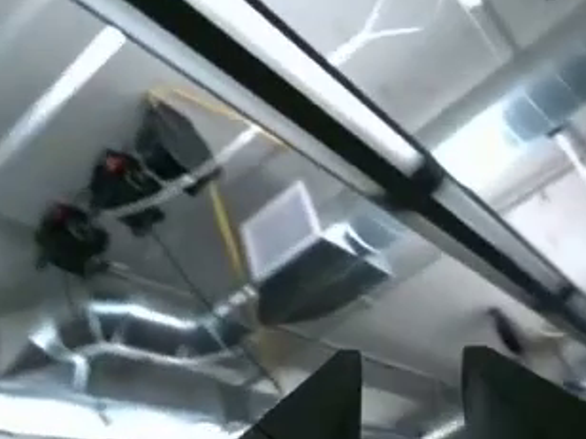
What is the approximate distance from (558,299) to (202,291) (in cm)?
126.1

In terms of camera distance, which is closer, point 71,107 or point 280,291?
point 71,107

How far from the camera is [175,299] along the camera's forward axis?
84.47 inches

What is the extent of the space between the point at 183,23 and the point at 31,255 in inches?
56.29

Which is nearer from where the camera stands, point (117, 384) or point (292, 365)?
point (117, 384)

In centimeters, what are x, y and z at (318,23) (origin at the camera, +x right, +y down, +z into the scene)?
(7.1, -50.4, 164.0)

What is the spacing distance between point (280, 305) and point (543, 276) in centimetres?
89.3

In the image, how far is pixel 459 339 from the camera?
131.93 inches

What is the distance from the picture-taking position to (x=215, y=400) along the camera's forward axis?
110.48 inches

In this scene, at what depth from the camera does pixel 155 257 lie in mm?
2058

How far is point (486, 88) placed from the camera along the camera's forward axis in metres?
1.917

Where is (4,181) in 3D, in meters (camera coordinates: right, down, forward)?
(-0.740, -0.094, 1.682)

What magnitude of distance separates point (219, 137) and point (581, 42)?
110.8 cm

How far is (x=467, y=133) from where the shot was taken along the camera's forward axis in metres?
1.979

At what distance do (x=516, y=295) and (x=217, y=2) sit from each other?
64.58 inches

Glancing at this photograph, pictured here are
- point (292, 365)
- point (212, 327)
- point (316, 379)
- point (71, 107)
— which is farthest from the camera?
point (292, 365)

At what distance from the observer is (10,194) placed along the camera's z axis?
171.9 cm

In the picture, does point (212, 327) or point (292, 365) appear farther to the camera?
point (292, 365)

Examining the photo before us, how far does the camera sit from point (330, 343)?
305.3 cm

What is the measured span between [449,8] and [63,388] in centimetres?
175.9

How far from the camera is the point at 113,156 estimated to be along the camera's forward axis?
5.625 feet

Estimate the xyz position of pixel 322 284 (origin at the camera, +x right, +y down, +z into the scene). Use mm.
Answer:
(104, 223, 2107)

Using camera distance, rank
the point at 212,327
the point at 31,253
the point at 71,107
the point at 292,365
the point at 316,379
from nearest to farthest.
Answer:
1. the point at 316,379
2. the point at 71,107
3. the point at 31,253
4. the point at 212,327
5. the point at 292,365
